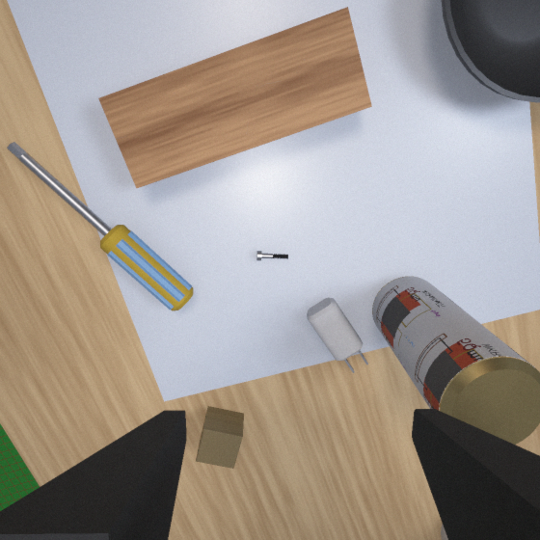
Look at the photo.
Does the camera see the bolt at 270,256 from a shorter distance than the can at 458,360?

No

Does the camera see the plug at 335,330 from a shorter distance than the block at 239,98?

No

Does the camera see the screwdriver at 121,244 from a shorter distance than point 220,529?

Yes

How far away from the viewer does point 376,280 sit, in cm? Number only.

31.8

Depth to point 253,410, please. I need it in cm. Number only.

35.0

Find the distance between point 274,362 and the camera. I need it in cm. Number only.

33.6

